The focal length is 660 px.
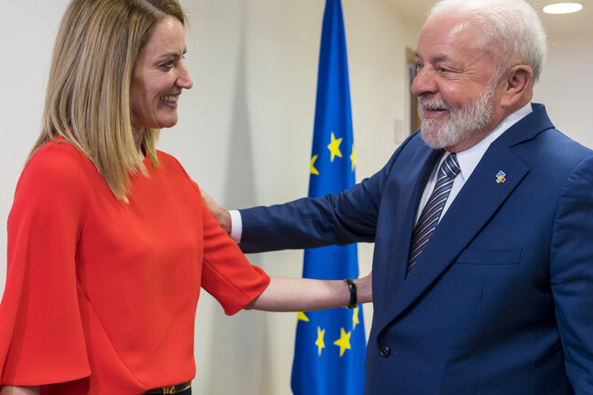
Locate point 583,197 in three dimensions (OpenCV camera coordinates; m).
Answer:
(0.56, 0.00, 1.28)

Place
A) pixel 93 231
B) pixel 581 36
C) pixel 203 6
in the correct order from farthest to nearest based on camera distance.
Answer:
pixel 581 36 > pixel 203 6 > pixel 93 231

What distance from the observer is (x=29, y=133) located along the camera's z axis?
170 cm

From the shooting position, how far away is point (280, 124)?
3.11 m

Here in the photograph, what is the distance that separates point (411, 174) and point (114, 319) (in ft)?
2.59

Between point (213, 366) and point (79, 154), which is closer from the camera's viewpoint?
point (79, 154)

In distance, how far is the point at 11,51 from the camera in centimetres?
164

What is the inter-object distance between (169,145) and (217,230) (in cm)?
71

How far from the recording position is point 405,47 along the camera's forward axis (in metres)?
5.29

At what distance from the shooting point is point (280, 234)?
76.6 inches

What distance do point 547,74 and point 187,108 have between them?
16.3 feet

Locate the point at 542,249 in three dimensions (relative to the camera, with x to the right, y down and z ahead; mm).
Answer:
(489, 104, 1303)

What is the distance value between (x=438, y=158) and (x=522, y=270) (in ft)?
1.30

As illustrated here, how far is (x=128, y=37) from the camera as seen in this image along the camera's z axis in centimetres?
130

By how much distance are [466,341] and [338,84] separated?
1768 mm

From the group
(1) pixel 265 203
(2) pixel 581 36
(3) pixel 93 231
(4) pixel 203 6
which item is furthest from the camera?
(2) pixel 581 36

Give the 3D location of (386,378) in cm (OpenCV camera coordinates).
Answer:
(20, 40, 147)

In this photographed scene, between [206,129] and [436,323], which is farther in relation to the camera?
[206,129]

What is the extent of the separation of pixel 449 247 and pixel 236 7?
1696 millimetres

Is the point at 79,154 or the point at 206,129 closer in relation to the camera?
the point at 79,154

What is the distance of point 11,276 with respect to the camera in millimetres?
1100

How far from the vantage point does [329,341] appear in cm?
284

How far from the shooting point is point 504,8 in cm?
146
